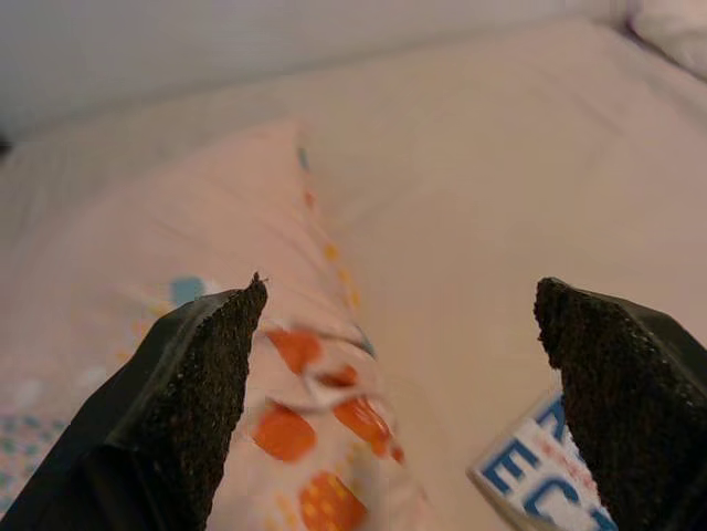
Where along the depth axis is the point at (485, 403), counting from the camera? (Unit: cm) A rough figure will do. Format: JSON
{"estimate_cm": 37}

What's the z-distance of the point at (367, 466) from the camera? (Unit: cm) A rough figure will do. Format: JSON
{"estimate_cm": 23}

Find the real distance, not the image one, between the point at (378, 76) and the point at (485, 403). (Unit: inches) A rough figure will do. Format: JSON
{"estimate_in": 24}

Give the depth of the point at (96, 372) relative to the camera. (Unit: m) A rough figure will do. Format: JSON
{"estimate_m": 0.25}

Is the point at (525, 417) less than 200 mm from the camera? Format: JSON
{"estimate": false}

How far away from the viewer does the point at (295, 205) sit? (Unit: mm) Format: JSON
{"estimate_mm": 390}

